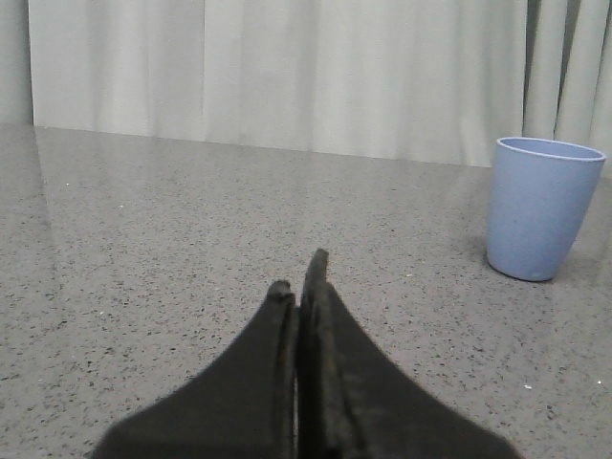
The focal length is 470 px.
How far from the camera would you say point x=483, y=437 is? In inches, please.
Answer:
2.4 inches
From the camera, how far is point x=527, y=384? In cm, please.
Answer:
26.1 centimetres
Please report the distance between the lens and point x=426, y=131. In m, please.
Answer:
0.766 metres
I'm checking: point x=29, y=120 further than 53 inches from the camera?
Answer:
nope
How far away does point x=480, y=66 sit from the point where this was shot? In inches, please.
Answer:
28.5 inches
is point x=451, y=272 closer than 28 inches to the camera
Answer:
yep
